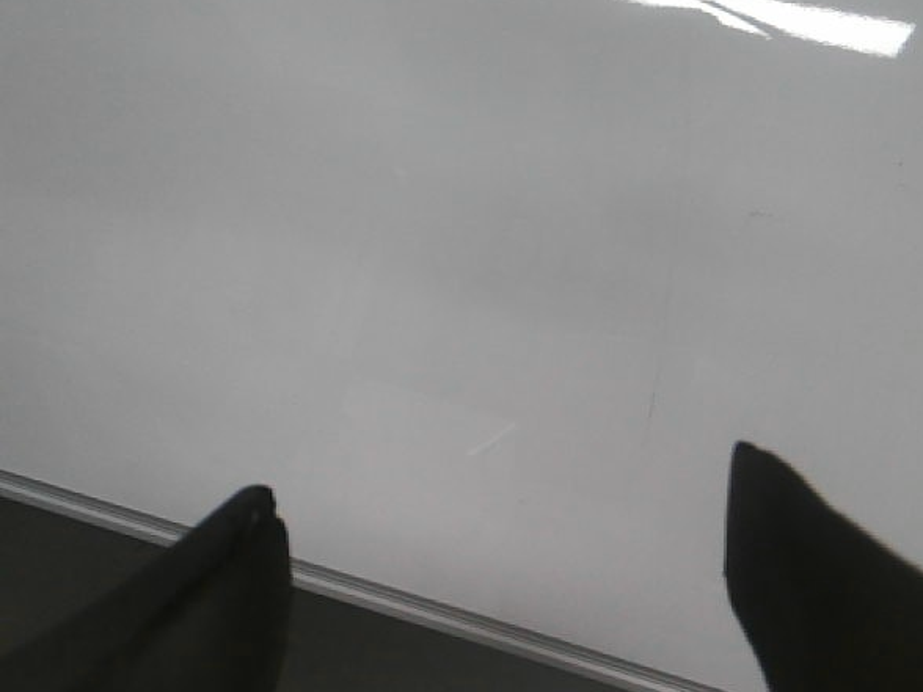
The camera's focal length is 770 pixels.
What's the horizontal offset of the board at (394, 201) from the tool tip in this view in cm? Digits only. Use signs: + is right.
-5
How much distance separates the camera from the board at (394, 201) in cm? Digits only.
33
